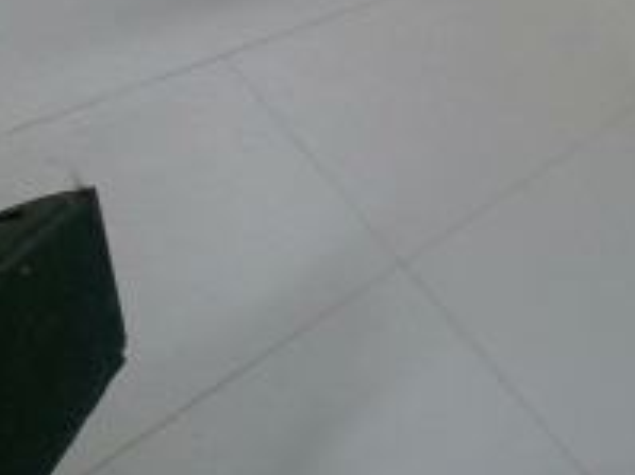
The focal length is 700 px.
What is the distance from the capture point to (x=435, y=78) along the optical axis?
0.255 m

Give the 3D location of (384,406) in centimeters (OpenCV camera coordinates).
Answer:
(1.8, 4.5, 18.2)

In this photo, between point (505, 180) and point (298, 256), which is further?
point (505, 180)

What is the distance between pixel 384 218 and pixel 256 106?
0.055 m

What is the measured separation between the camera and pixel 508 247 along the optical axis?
0.220 metres

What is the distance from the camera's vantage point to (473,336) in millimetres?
200

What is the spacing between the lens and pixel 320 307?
195 millimetres

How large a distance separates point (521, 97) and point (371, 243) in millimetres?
96

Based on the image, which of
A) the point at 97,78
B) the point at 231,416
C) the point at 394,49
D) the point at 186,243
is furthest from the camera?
the point at 394,49

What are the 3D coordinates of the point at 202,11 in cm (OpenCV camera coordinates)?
(-3.8, -7.6, 24.6)

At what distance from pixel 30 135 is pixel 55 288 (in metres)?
0.138

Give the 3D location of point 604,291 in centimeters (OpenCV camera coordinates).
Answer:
(9.5, 1.8, 21.9)

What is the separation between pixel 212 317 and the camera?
187mm

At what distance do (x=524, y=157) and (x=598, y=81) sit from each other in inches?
2.49

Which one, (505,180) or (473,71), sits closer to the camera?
(505,180)

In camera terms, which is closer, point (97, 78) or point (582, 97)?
point (97, 78)

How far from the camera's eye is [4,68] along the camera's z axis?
216 mm

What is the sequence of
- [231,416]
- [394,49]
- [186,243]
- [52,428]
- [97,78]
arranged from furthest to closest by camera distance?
[394,49] > [97,78] > [186,243] > [231,416] > [52,428]

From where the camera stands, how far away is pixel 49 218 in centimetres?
8.2

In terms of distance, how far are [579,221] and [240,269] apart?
0.118m

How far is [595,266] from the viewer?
0.224 metres

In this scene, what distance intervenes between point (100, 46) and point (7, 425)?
178 mm

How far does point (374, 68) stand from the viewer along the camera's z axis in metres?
0.250
